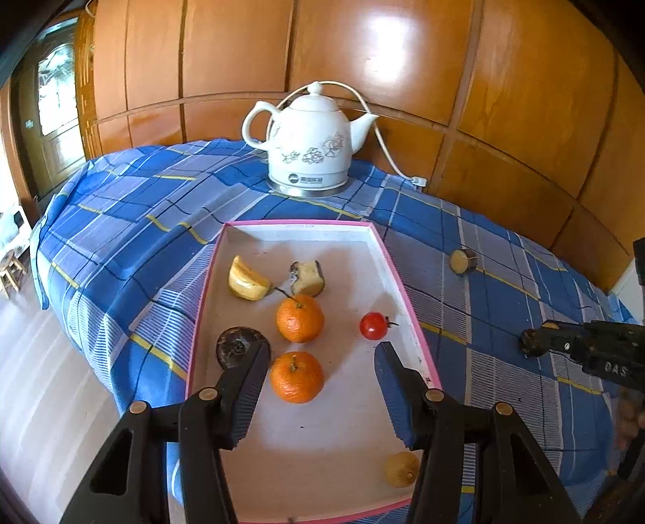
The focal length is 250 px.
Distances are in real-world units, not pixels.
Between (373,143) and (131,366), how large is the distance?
589mm

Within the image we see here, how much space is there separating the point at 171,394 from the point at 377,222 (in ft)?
1.133

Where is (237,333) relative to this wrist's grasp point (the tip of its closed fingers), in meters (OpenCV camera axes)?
(-0.065, 0.007, 0.055)

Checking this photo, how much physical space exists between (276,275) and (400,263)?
6.26 inches

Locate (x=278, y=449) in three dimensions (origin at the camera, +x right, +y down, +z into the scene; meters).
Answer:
(-0.031, 0.123, 0.150)

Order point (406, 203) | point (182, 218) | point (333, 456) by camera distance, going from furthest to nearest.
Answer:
point (406, 203)
point (182, 218)
point (333, 456)

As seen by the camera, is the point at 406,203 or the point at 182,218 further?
the point at 406,203

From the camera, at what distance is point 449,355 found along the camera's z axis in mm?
222

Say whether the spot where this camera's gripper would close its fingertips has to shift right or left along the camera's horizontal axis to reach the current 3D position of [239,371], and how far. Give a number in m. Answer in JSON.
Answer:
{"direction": "left", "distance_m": 0.031}

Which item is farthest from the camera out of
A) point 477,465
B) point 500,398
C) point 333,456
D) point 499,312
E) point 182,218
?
point 182,218

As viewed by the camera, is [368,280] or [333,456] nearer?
[333,456]

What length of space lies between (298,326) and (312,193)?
0.915ft

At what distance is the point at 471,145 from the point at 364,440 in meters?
0.564

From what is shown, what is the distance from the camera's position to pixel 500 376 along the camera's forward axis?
0.208 meters

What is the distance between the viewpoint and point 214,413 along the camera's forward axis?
67 mm

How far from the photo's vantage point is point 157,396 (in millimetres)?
166

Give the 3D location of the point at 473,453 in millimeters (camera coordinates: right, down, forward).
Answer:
(136, 153, 148)

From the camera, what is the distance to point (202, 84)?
484mm

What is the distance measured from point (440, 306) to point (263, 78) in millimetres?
627

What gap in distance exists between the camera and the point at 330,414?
173mm

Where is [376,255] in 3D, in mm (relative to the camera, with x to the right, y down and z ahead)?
(67, -31, 289)

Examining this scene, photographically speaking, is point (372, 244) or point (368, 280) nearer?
point (368, 280)

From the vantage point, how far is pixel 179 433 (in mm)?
53

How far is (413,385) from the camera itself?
0.082 m

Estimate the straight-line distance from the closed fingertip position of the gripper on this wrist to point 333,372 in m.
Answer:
0.081

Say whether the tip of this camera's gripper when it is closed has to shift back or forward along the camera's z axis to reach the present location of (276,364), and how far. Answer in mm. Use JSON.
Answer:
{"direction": "forward", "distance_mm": 38}

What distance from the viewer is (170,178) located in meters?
0.440
